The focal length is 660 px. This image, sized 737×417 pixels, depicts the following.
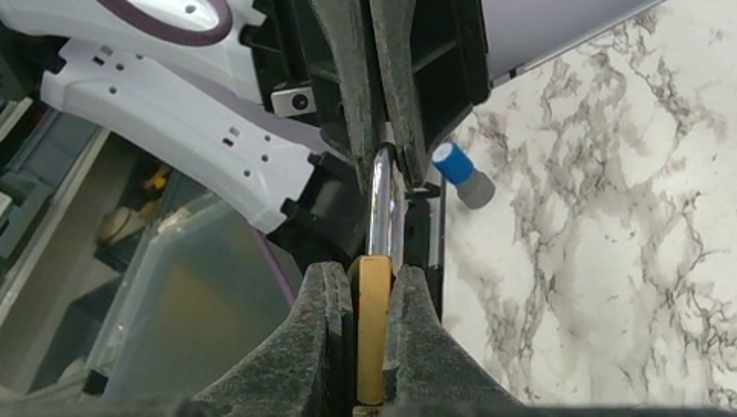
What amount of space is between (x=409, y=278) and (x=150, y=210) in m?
3.023

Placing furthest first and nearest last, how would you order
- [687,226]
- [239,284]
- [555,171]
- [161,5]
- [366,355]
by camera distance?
[239,284] → [555,171] → [687,226] → [161,5] → [366,355]

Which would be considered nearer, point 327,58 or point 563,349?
point 327,58

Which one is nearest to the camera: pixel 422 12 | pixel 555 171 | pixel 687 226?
pixel 422 12

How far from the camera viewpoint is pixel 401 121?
0.164 m

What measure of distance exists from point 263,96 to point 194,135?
0.433ft

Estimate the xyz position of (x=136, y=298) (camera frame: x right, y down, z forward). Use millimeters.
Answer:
(-331, 129, 971)

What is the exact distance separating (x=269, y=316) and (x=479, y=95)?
1.779ft

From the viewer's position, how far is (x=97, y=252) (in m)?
2.799

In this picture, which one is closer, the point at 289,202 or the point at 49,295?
the point at 289,202

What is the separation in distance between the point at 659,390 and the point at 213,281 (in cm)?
58.8

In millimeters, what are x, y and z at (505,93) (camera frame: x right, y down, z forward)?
(145, -121, 691)

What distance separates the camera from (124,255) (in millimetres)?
2855

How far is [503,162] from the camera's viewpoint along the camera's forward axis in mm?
624

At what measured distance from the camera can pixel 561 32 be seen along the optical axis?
721 mm

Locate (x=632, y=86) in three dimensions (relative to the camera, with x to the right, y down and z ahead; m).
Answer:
(0.234, -0.108, 0.573)

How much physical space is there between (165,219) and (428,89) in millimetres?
934

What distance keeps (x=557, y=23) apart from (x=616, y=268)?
34.7 centimetres

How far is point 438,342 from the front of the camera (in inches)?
3.79

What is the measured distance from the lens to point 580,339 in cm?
45.4

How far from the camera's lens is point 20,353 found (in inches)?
91.22

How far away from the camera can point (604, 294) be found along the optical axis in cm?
46.4

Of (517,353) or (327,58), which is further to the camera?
(517,353)
